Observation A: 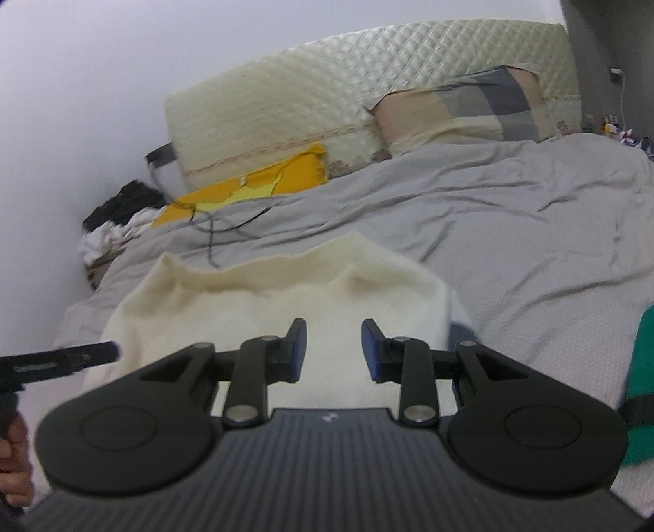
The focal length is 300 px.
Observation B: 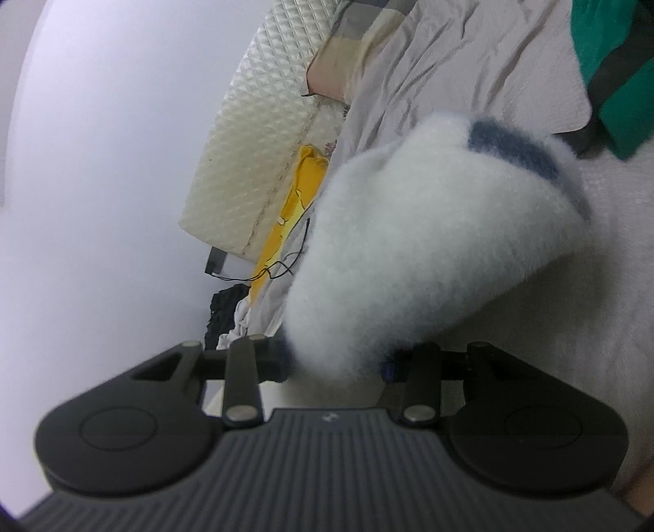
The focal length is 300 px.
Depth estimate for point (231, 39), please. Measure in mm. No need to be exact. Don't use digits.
one thousand twenty-nine millimetres
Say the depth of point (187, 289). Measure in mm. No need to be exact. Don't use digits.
one thousand six hundred sixteen millimetres
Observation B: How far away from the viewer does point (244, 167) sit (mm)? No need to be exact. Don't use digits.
one thousand two hundred thirty-eight millimetres
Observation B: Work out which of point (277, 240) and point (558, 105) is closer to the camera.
point (558, 105)
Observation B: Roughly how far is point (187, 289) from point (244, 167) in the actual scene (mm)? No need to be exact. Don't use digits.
eight hundred twenty-nine millimetres
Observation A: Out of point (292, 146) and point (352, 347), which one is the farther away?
point (292, 146)
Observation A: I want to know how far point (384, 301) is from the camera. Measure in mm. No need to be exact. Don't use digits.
three hundred forty-one millimetres
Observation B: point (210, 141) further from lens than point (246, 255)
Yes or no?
no
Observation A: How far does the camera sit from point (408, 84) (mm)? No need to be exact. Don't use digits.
nine hundred seventy-eight millimetres
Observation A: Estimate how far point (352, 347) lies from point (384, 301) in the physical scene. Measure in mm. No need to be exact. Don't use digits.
sixty-nine millimetres
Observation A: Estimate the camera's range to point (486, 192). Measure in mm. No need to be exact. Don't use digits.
five hundred ninety-two millimetres
